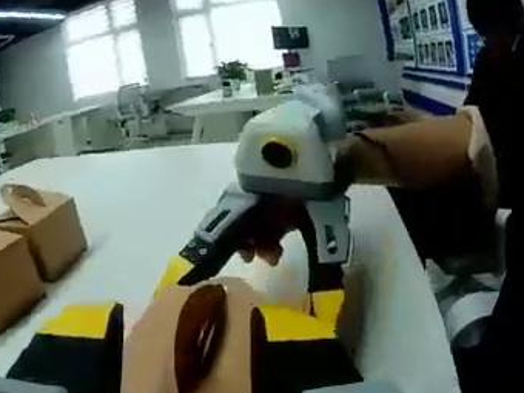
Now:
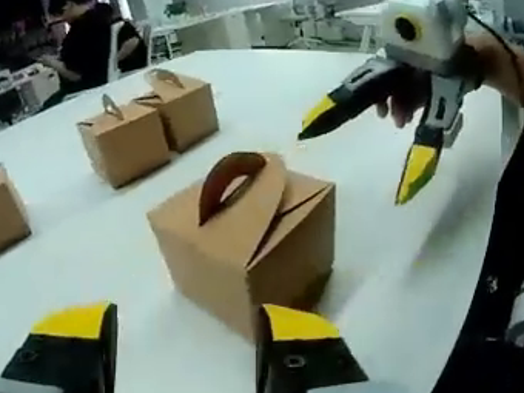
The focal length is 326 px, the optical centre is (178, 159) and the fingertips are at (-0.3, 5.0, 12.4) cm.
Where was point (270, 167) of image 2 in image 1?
[232, 300]
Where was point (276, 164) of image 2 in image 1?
[237, 296]
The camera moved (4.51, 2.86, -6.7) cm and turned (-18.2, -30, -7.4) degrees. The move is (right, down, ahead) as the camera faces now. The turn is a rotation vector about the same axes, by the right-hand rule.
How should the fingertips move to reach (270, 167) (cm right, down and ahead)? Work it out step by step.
Match in image 1: (232, 300)
Lens distortion: significant, but it mostly cancels in the depth
With the camera's turn undone = (232, 300) rotated by (18.2, 30, 7.4) degrees = (412, 224)
Parallax in x = 412 - 270 = 142 px
Pixels from centre = 412 - 178 = 234 px
Depth = (focal length * move right - pixels from centre * move ahead) / parallax = (326 * 4.51 - 234 * (-6.7)) / 142 = (1470.26 - (-1567.8)) / 142 = 3038.06 / 142 = 21.4 cm
Right of the camera: about 6.2 cm
Down from the camera: about 0.5 cm
Offset = (right, down, depth) - fingertips = (6.2, 0.5, 21.4) - (-0.3, 5.0, 12.4) = (6.5, -4.5, 9.0) cm
Would the fingertips close on that exact spot? no
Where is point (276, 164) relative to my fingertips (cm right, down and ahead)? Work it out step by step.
Match in image 1: (237, 296)
Lens distortion: significant, but it mostly cancels in the depth
With the camera's turn undone = (237, 296) rotated by (18.2, 30, 7.4) degrees = (420, 222)
Parallax in x = 420 - 276 = 144 px
Pixels from centre = 420 - 178 = 242 px
Depth = (focal length * move right - pixels from centre * move ahead) / parallax = (326 * 4.51 - 242 * (-6.7)) / 144 = (1470.26 - (-1621.4)) / 144 = 3091.66 / 144 = 21.5 cm
Right of the camera: about 6.7 cm
Down from the camera: about 0.3 cm
Offset = (right, down, depth) - fingertips = (6.7, 0.3, 21.5) - (-0.3, 5.0, 12.4) = (7.0, -4.7, 9.1) cm
Would the fingertips close on that exact spot? no
